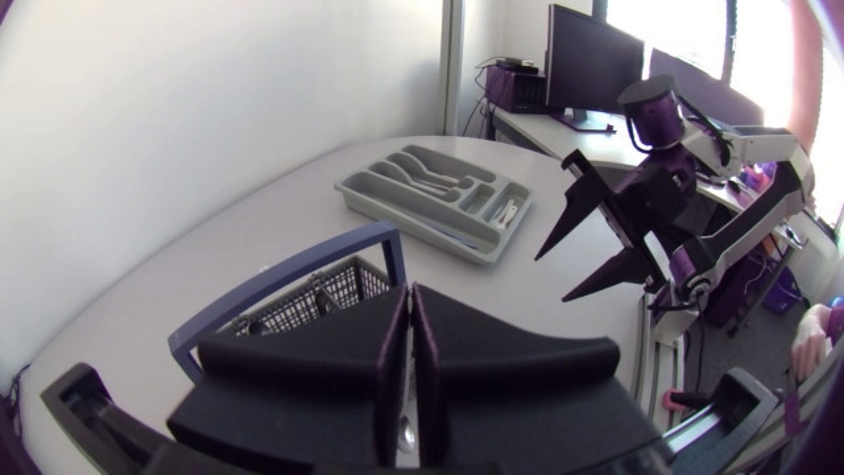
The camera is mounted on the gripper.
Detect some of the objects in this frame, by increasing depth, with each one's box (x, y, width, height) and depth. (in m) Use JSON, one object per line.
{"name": "gray cutlery tray", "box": [335, 145, 196, 120], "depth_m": 0.611}
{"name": "black computer monitor", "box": [545, 5, 99, 127], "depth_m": 1.014}

